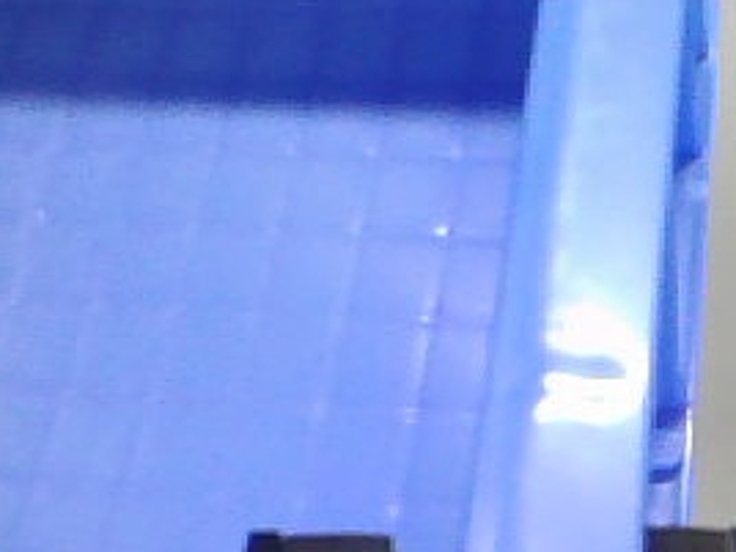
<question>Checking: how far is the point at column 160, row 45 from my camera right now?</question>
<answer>0.346 m.</answer>
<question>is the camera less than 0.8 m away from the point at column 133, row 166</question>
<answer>Yep.</answer>
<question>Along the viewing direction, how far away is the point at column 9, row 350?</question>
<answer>0.319 m.</answer>
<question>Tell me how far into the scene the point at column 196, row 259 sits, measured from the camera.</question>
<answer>0.321 m.</answer>
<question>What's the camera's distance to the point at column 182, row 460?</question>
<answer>0.296 m.</answer>
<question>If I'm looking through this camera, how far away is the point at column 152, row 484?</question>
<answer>0.295 m.</answer>
